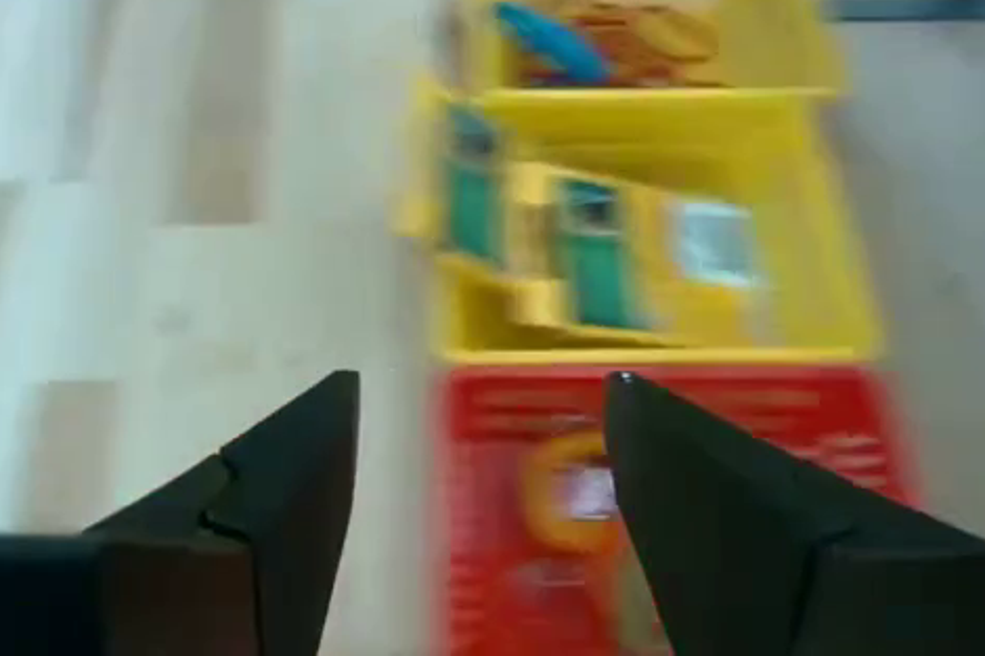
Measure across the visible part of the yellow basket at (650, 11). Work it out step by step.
Real size ~ 15.5 cm
Opposite edges: (468, 11), (816, 11)
Size in pixels = 816 - 468 = 348 px
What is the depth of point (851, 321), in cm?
24.2
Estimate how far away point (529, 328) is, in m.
0.250
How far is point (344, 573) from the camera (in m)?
0.255
